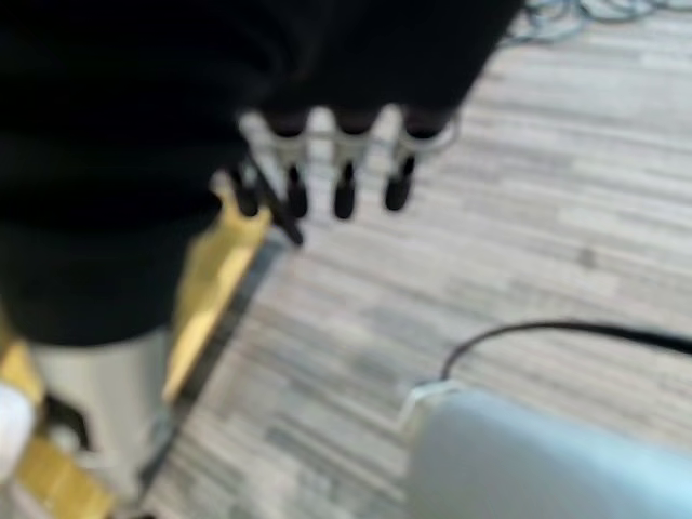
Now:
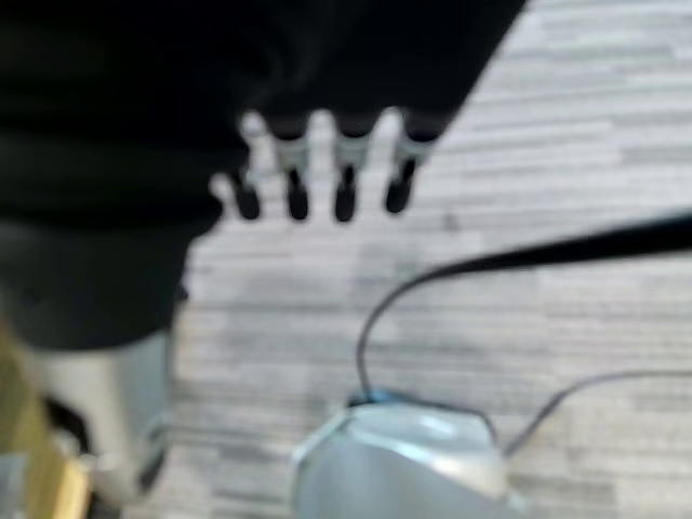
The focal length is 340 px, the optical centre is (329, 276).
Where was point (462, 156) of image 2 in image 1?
[624, 194]
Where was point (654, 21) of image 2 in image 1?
out of view
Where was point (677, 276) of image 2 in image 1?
out of view
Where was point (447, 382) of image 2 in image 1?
[526, 408]
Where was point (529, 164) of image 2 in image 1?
out of view
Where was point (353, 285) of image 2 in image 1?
[460, 284]
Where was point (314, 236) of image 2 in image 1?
[436, 225]
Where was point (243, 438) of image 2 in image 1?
[316, 379]
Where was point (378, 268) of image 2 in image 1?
[492, 277]
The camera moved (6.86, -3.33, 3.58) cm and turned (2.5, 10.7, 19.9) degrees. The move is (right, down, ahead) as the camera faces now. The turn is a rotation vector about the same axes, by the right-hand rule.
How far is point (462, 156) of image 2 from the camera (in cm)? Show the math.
Match in image 1: (624, 194)
Lens distortion: small
With the camera's turn undone = (624, 194) rotated by (-2.5, -10.7, -19.9) degrees = (490, 145)
Shift in x = 490 − 462 = 28 px
Pixels from centre = 490 − 329 = 161 px
Depth = (focal length × move right − pixels from centre × move ahead) / shift = (340 × 6.86 − 161 × 3.58) / 28 = (2332.4 − 576.38) / 28 = 1756.02 / 28 = 62.7 cm
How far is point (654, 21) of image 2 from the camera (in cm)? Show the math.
Match in image 1: out of view, so can't triangulate
Estimated depth ≈ 64.6 cm
